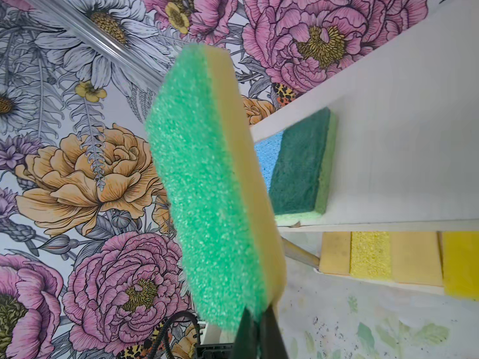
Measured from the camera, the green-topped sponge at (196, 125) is 0.10 meters away.
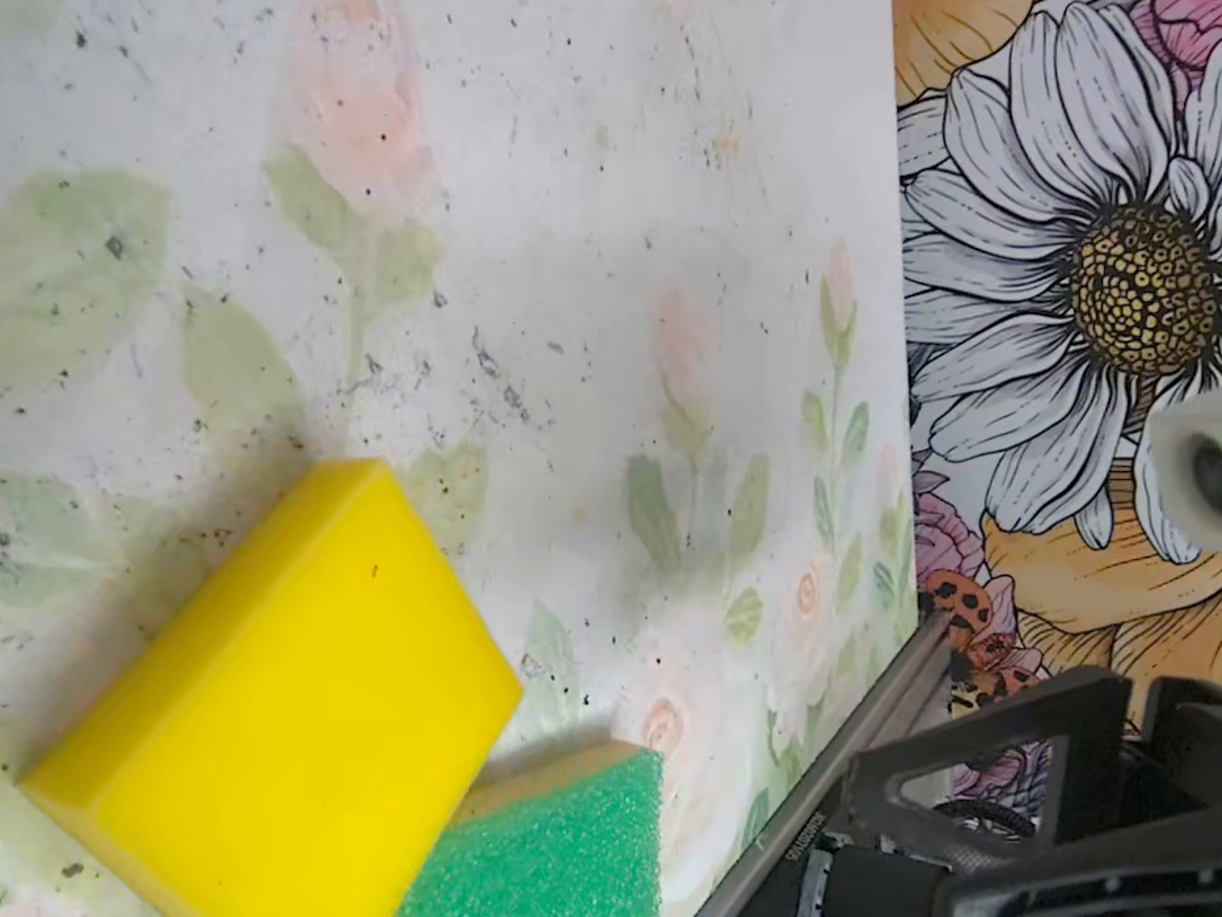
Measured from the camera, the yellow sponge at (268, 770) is 0.16 meters away.
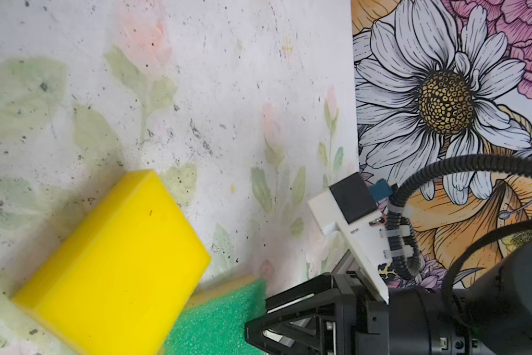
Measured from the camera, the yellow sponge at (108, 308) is 0.15 meters away.
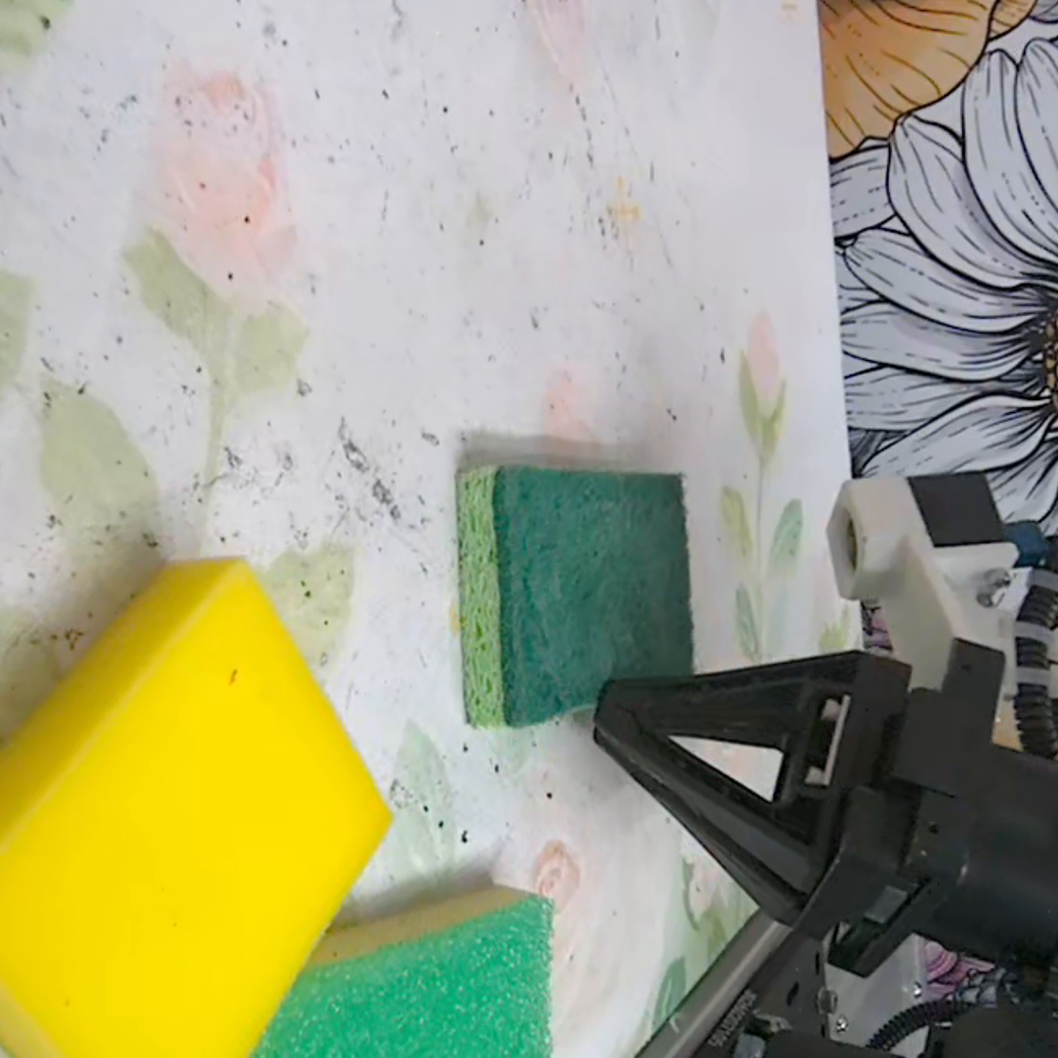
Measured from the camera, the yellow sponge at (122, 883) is 0.19 meters away.
